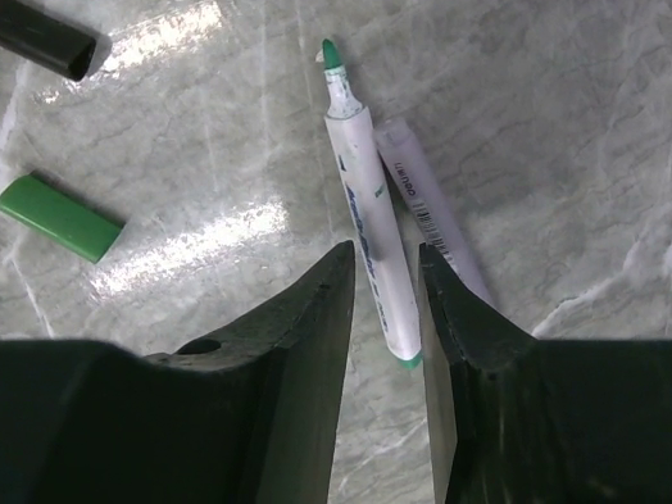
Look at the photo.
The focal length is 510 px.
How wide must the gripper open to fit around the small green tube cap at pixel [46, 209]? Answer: 12 millimeters
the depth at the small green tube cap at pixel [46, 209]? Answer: 142 millimeters
